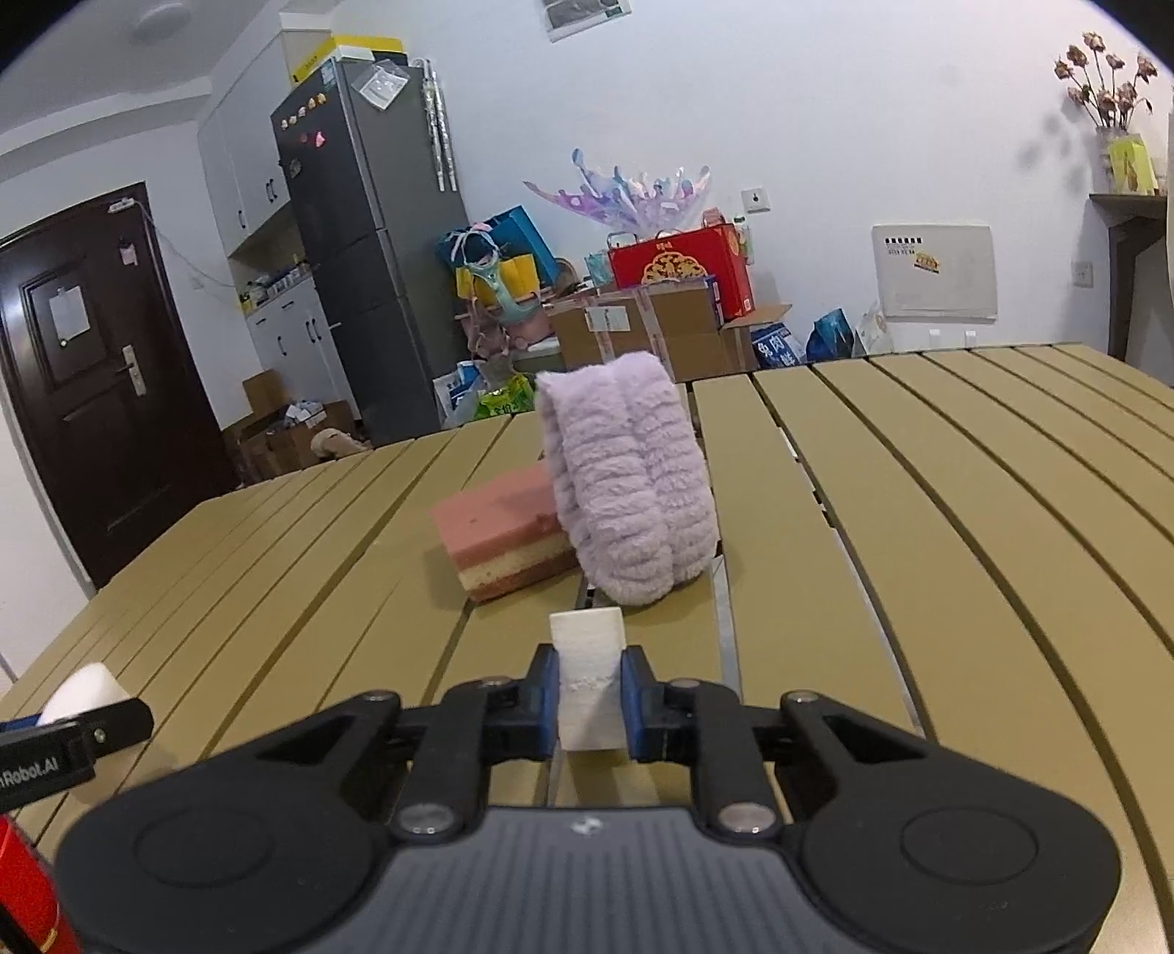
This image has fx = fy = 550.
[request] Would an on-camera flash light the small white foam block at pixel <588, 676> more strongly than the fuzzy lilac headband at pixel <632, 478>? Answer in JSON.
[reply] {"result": "yes"}
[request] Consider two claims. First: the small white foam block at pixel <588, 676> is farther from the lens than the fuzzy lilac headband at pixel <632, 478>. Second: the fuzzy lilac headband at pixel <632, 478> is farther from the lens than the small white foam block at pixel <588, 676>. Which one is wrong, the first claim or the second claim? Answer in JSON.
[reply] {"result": "the first claim"}
